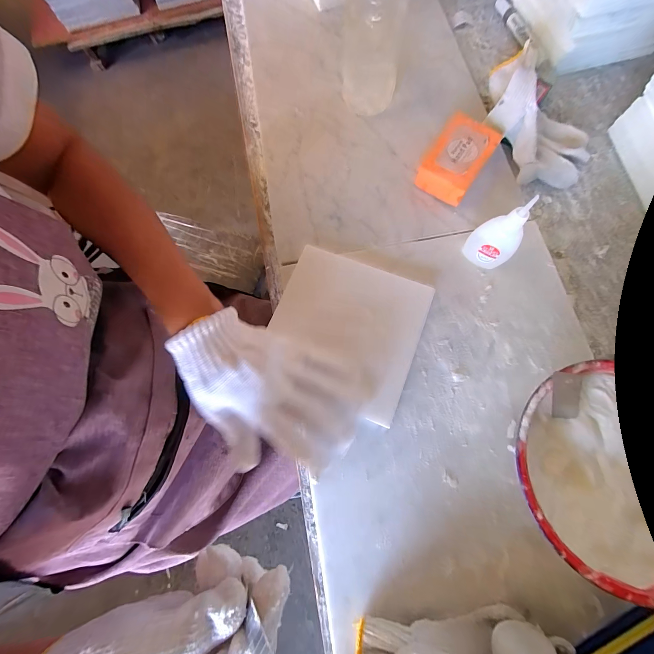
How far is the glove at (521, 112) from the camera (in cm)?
33.7
